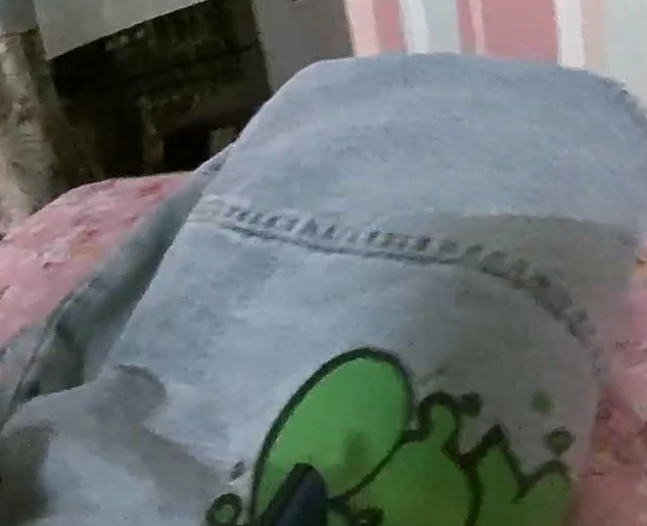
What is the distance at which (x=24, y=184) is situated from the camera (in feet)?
2.92

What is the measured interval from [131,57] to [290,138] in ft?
1.96

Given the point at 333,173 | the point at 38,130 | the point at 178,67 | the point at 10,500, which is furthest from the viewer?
the point at 38,130

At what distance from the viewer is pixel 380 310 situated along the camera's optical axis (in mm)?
172

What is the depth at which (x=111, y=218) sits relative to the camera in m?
0.58

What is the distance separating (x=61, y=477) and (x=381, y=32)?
880 mm

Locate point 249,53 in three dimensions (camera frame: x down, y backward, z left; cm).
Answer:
(-24.9, -69.8, 10.1)

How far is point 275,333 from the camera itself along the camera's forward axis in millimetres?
187

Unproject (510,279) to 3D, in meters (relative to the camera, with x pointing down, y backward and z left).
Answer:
(0.005, -0.173, -0.055)

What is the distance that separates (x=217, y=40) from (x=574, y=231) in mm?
589

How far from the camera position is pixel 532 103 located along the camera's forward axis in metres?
0.24

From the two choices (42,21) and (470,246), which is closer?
(470,246)

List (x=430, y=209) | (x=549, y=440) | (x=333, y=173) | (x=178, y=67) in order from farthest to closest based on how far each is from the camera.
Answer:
(x=178, y=67)
(x=333, y=173)
(x=430, y=209)
(x=549, y=440)

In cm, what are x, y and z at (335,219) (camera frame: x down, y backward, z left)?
(-1.5, -21.0, -0.4)

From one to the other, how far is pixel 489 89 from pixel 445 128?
0.117ft

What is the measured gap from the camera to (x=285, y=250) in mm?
209

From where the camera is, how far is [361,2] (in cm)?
90.4

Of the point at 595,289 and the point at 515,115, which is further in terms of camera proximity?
the point at 515,115

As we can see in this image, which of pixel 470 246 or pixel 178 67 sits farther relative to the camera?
pixel 178 67

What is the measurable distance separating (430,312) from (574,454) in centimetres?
5.5

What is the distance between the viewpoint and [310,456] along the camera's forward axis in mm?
147

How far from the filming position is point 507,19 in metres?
0.81

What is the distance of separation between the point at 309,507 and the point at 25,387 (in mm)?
145
